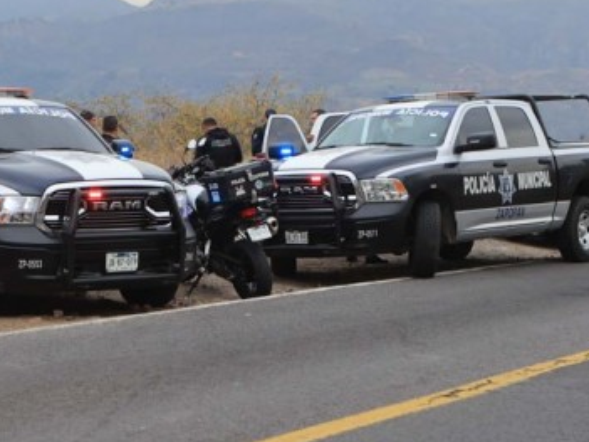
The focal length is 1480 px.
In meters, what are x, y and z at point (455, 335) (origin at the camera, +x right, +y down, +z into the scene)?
(1.17, 0.83, 10.96)

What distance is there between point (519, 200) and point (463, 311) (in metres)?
4.53

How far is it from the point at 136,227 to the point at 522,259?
7.51 meters

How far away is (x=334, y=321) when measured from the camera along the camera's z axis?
1150 centimetres

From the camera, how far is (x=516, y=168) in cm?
1671

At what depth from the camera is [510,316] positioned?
12.2 m

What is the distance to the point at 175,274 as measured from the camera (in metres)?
12.5

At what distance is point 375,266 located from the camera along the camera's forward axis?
17.9m

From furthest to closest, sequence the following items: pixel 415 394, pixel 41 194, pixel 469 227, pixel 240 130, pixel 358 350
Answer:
pixel 240 130
pixel 469 227
pixel 41 194
pixel 358 350
pixel 415 394

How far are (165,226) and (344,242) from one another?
121 inches

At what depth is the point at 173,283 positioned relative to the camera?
41.4 feet

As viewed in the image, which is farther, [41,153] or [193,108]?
[193,108]

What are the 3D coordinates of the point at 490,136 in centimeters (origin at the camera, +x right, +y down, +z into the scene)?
(209, -90, 1597)

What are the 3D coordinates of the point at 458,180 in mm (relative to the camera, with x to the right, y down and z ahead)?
(1729, -428, 15795)

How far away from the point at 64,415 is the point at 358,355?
9.04 ft

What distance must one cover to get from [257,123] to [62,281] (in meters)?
27.6

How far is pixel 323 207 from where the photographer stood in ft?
49.8

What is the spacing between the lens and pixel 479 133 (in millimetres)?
16484

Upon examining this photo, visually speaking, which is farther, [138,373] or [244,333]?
[244,333]

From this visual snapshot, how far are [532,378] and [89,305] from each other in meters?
5.53

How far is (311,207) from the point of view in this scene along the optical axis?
15.3 meters

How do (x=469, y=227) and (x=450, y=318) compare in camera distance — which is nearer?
(x=450, y=318)

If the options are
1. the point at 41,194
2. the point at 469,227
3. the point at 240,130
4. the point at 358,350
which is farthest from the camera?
the point at 240,130
